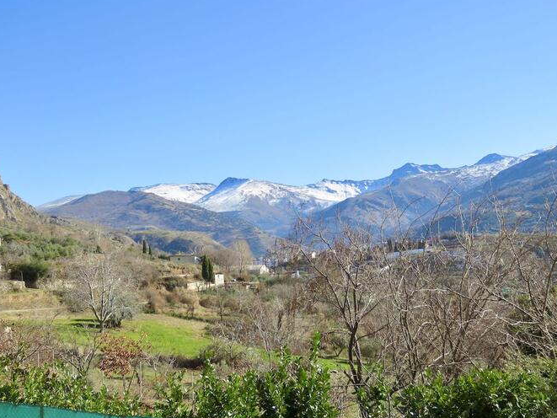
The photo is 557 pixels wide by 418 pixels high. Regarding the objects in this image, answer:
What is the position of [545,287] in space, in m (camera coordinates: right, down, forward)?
(3.51, 1.04, 7.14)

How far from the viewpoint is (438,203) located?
840cm

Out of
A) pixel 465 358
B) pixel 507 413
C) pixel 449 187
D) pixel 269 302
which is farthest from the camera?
pixel 269 302

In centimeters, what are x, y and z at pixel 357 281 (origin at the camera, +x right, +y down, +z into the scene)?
(117, 107, 795)

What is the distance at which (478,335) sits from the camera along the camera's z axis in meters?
8.06

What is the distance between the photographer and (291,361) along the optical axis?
19.6 ft

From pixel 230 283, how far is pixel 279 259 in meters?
47.9

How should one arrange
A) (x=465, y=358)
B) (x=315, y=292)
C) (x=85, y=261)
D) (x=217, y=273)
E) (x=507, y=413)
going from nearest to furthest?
(x=507, y=413) → (x=465, y=358) → (x=315, y=292) → (x=85, y=261) → (x=217, y=273)

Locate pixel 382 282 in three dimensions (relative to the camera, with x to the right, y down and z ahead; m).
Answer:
(1.54, 1.10, 7.99)

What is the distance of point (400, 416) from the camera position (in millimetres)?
5979

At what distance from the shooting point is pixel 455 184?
30.3 ft

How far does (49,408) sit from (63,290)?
3675 centimetres

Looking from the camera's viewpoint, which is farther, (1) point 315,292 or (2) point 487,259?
(1) point 315,292

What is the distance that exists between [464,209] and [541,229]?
1.25 meters

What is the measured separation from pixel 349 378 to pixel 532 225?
4824mm

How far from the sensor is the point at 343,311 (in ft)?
25.1

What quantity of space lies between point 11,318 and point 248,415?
2593cm

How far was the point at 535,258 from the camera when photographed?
872cm

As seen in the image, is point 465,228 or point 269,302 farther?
point 269,302

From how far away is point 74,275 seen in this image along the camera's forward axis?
37654mm

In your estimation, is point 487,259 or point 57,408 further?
point 487,259

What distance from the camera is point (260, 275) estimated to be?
63.9m

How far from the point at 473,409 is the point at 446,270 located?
178 inches
